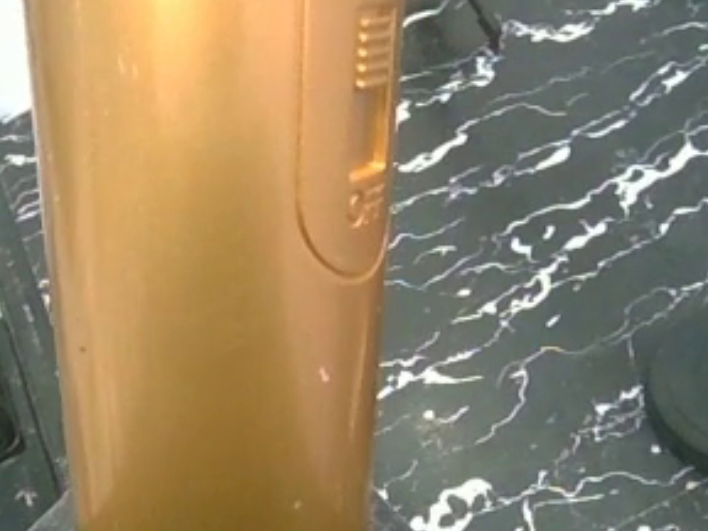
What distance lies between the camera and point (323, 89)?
0.082 meters

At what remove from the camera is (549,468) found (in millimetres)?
541

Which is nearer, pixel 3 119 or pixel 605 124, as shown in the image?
pixel 605 124

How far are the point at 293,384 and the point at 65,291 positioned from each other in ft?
0.077

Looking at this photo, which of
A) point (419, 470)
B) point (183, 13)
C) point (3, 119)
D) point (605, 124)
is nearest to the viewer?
point (183, 13)

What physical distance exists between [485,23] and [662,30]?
4.94 inches

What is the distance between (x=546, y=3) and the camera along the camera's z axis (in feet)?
2.562

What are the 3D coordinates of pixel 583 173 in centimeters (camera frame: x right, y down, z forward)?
(14.9, -5.9, 66.7)

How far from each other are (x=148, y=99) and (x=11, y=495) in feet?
1.944

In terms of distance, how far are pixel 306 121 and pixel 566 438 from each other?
0.496 m

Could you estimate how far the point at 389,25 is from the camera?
0.085 meters

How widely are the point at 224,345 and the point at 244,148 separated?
0.059ft

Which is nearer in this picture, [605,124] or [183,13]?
[183,13]

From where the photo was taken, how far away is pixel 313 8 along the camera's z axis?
0.079 metres

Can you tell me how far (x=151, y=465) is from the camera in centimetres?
9.1

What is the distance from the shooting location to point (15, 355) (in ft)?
2.248

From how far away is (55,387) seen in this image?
658 millimetres

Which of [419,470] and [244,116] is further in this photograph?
[419,470]

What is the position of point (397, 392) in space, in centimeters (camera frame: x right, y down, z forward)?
(2.5, 7.8, 59.3)

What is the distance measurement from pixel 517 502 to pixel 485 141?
0.277 meters

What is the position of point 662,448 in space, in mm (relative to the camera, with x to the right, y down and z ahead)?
(165, 100, 534)

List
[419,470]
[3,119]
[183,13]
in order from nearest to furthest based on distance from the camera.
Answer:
1. [183,13]
2. [419,470]
3. [3,119]

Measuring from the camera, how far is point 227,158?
0.081 meters
